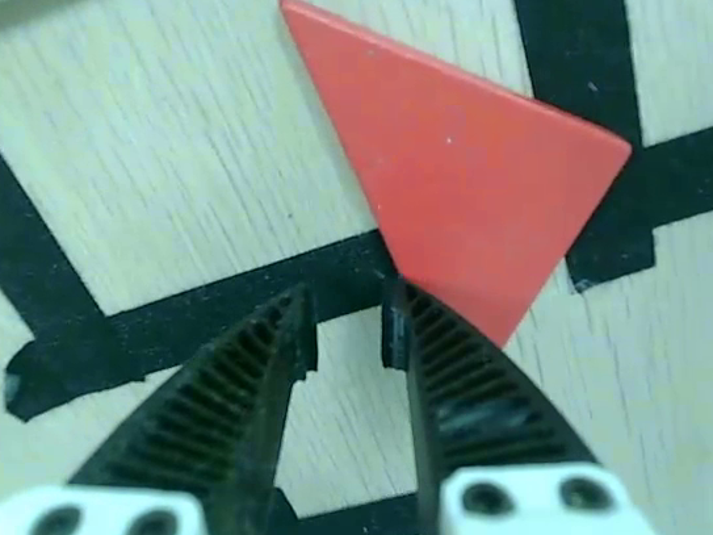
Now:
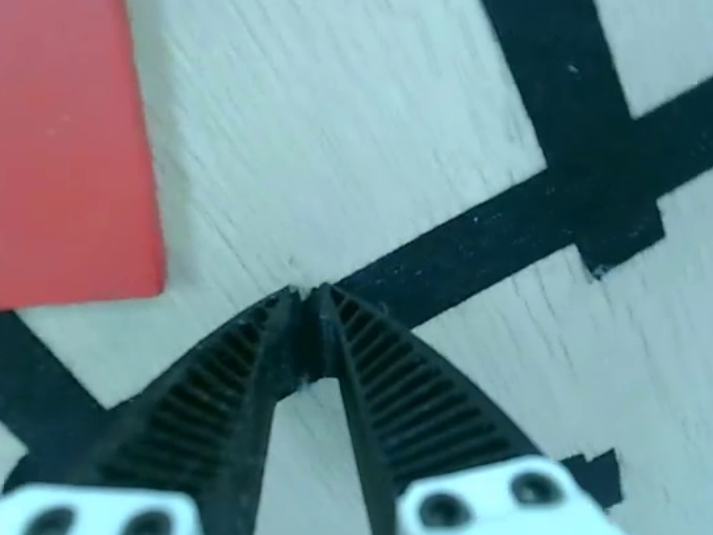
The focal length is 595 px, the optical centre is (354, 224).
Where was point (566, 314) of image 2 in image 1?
[544, 319]
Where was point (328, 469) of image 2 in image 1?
[295, 413]
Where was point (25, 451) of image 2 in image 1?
[32, 338]
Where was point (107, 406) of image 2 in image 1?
[106, 312]
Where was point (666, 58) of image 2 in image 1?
[688, 93]
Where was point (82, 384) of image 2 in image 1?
[88, 288]
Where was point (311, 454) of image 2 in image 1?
hidden
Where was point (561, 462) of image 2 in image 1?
hidden
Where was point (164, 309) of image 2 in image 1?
[171, 236]
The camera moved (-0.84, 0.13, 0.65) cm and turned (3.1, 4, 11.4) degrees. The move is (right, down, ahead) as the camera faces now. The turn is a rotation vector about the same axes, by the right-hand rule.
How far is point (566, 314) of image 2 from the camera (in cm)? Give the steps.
In image 1: (544, 319)
Lens distortion: small
With the camera's turn undone = (544, 319) rotated by (-3.1, -4, -11.4) degrees = (519, 315)
Shift in x = 519 - 566 = -47 px
Pixels from centre = 519 - 354 = 165 px
Depth = (focal length × move right - pixels from centre × move ahead) / shift = (595 × (-0.84) - 165 × 0.65) / (-47) = (-499.8 - 107.25) / (-47) = -607.05 / (-47) = 12.9 cm
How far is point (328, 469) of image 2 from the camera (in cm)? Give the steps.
In image 1: (295, 413)
Lens distortion: small
With the camera's turn undone = (295, 413) rotated by (-3.1, -4, -11.4) degrees = (294, 463)
Shift in x = 294 - 328 = -34 px
Pixels from centre = 294 - 354 = -60 px
Depth = (focal length × move right - pixels from centre × move ahead) / shift = (595 × (-0.84) - (-60) × 0.65) / (-34) = (-499.8 - (-39)) / (-34) = -460.8 / (-34) = 13.6 cm
